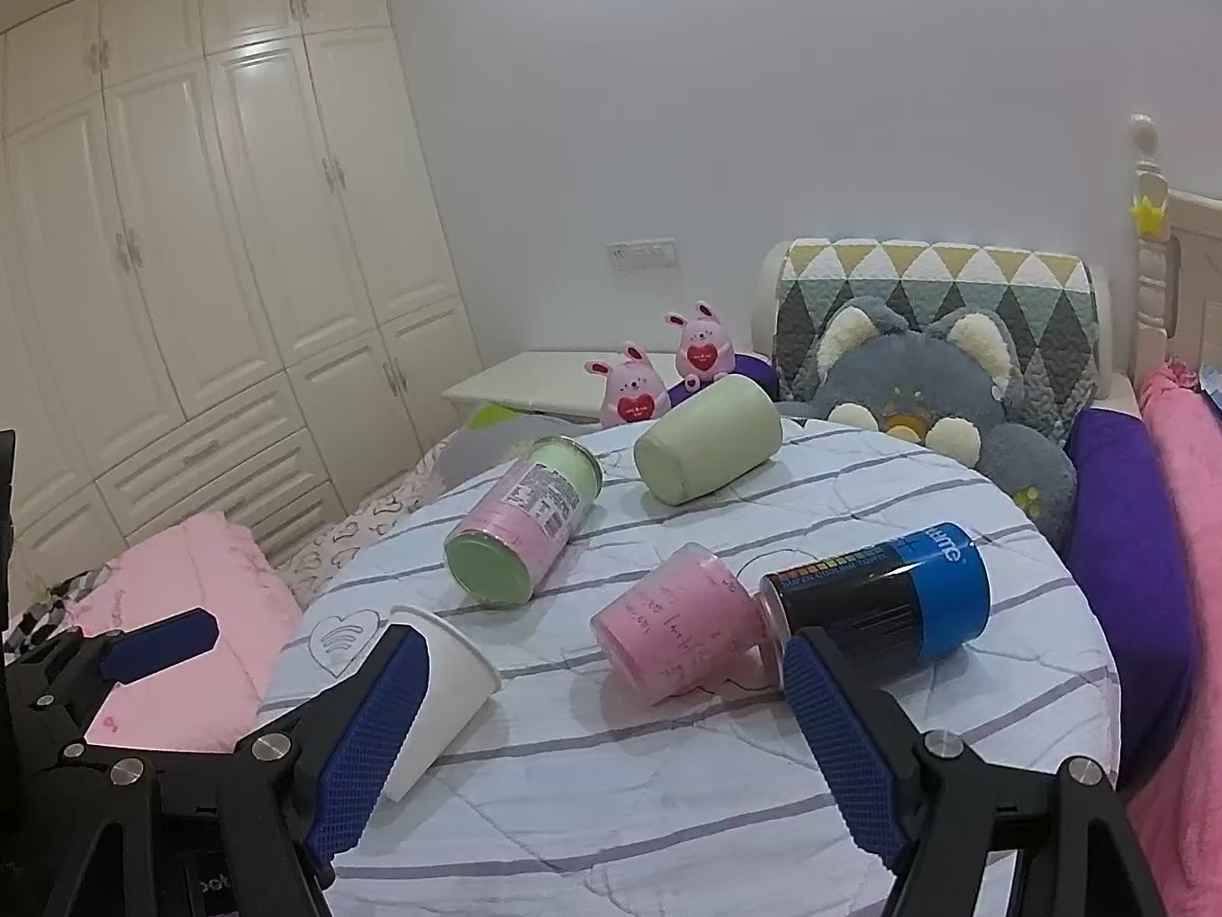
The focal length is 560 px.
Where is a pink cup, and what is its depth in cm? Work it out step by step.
Pixel: (685, 619)
Opposite edges: (621, 674), (739, 582)
Size in the image = sqrt((739 - 621)^2 + (674 - 582)^2) = 150 px
Actual size: about 7.1 cm
Distance = focal length * actual size / size in the image = 560 * 7.1 / 150 = 26.5 cm
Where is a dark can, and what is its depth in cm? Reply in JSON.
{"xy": [900, 603], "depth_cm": 22.1}
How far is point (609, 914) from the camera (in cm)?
17.3
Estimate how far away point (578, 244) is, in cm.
161.7
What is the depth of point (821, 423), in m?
0.50
